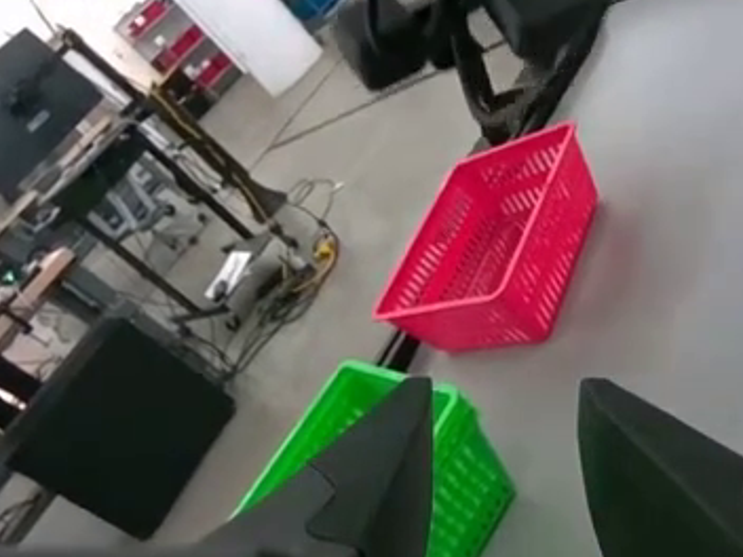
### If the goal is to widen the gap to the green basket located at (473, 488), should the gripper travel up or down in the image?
up

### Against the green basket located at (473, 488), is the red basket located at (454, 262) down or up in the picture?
up

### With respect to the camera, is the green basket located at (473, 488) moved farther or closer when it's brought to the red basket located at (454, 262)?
farther

